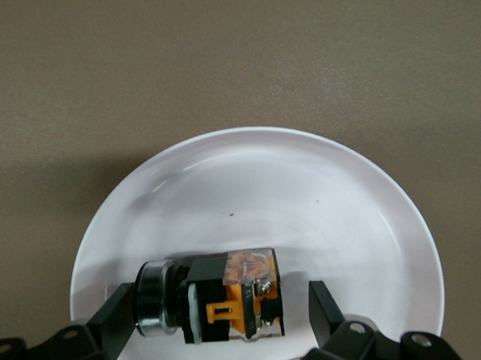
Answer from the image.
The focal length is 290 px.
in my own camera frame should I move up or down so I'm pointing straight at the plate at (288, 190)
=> up
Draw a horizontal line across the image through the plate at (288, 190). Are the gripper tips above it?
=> no
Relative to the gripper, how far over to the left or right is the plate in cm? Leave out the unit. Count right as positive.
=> +3.5
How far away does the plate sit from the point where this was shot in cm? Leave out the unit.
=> 15.1
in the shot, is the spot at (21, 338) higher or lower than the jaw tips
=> lower
